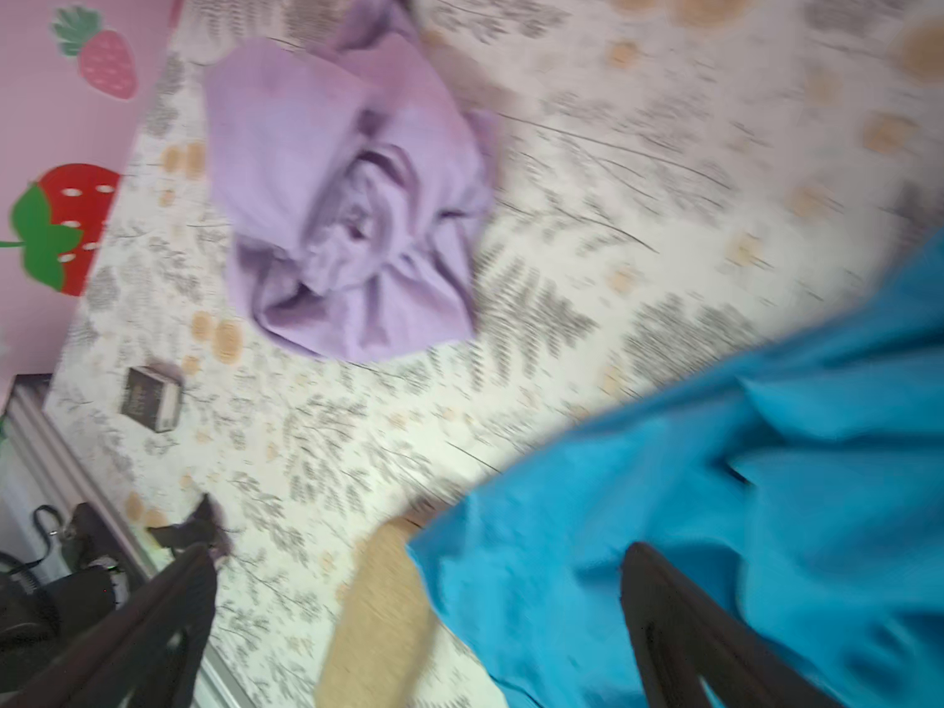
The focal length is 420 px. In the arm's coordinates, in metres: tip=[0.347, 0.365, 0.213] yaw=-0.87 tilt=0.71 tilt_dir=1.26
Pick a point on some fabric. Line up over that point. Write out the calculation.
Fabric: at (817, 474)
Where the gripper would land: (533, 454)
Error right in the picture ≈ 0.122 m
Error up in the picture ≈ 0.002 m
Picture right, in the arm's axes = (cos(yaw), sin(yaw)) = (cos(-0.87), sin(-0.87)) = (0.645, -0.764)
Picture up, in the arm's axes = (-sin(yaw), cos(yaw)) = (0.764, 0.645)
Move = error right × picture right + error up × picture up = 0.122 × (0.645, -0.764) + 0.002 × (0.764, 0.645) = (0.080, -0.092) m
Goal = tip + move = (0.347, 0.365) + (0.080, -0.092) = (0.427, 0.273) m
Distance to move = √(0.080² + (-0.092)²) = 0.122 m
Lined up to begin with (within 0.02 m)? 0.122 ≥ 0.02, so no
